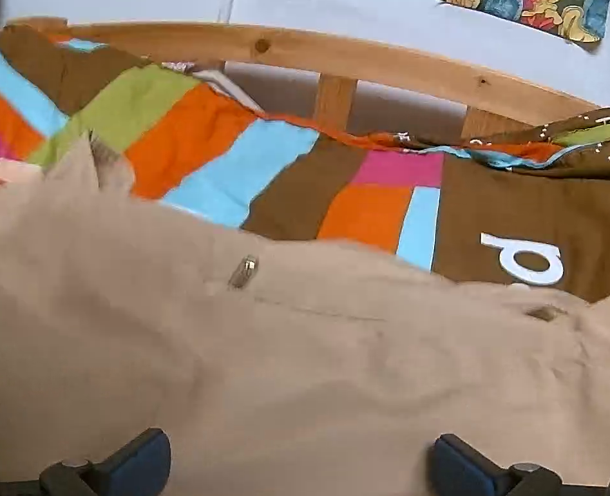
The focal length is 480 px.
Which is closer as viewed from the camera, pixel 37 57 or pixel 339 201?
pixel 339 201

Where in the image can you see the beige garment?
(295,348)

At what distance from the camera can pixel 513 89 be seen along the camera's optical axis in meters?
0.53

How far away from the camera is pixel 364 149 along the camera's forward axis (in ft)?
1.83

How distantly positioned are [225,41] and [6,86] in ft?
0.97

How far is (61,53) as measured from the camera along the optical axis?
19.95 inches

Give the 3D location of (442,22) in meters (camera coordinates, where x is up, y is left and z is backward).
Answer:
(0.318, -0.185, -0.597)

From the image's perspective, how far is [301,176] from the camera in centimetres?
47.0

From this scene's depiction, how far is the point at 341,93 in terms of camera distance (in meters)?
0.60

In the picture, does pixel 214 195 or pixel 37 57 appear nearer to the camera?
pixel 214 195

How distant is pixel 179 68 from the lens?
0.62 m

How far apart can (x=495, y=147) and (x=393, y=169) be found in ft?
0.41

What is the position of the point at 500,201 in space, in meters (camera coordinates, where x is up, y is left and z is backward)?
(0.048, -0.183, -0.428)

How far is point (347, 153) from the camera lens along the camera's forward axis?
21.42 inches

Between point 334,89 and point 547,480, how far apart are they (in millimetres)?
581

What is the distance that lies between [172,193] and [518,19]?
51.0 centimetres

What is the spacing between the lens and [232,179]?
456 mm
